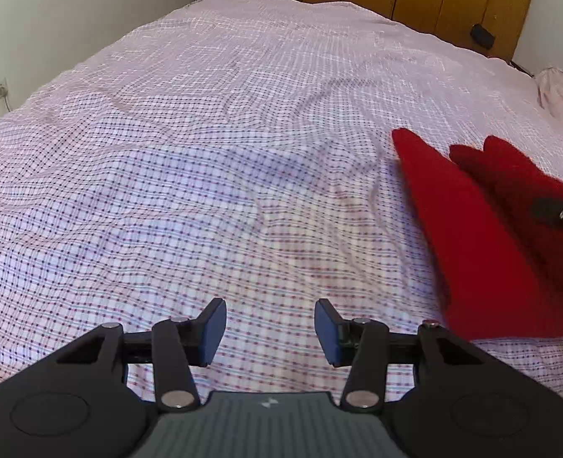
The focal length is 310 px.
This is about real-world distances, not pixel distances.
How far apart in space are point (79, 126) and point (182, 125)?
125 mm

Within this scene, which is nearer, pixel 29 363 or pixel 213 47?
pixel 29 363

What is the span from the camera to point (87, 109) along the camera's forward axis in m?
0.307

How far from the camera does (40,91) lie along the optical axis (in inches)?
15.03

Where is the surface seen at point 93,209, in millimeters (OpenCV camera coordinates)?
(-155, -17, 225)

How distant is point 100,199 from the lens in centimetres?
22.9

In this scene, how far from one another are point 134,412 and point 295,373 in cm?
13.8

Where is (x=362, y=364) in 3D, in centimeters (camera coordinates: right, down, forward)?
(2.2, 3.6, 7.6)

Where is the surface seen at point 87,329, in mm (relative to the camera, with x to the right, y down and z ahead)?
(-126, 64, 167)

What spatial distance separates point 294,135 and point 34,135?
0.302 meters

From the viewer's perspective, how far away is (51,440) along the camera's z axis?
3.8 centimetres

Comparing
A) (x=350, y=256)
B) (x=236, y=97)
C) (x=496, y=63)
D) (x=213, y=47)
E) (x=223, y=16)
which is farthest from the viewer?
(x=496, y=63)

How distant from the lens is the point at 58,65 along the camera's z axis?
44.70 inches

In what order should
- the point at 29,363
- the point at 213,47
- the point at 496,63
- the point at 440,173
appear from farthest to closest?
the point at 496,63 > the point at 213,47 > the point at 440,173 > the point at 29,363

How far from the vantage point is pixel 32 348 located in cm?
14.7

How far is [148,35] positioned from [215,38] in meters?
0.174

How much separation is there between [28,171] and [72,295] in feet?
0.544

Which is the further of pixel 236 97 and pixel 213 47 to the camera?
pixel 213 47

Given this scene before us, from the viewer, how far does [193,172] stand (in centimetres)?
25.3

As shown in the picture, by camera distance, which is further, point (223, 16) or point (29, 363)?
point (223, 16)

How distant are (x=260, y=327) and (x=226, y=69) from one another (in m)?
0.392

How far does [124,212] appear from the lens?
0.234 metres

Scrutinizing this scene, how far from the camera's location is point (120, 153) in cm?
24.6
